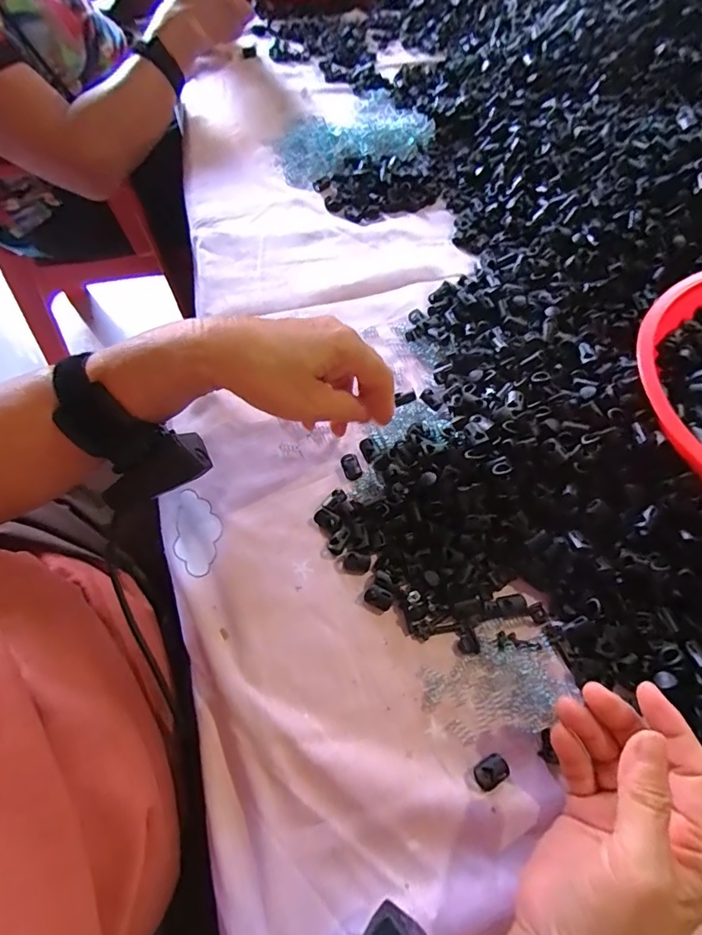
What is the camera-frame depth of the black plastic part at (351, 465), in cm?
39.6
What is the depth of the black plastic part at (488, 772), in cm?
29.9
